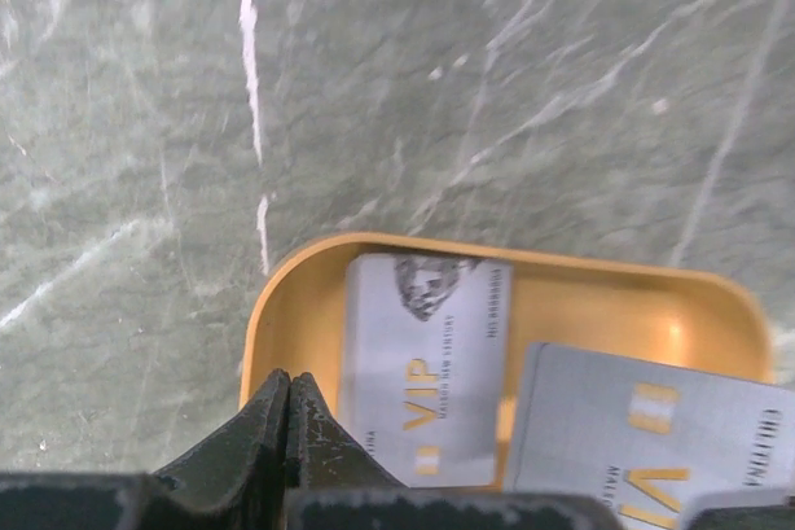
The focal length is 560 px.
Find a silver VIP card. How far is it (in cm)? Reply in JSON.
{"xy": [429, 301], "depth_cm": 19.5}
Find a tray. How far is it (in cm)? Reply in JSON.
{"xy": [670, 316], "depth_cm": 23.2}
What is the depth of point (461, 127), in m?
0.216
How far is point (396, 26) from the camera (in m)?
0.207
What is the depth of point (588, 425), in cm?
13.9
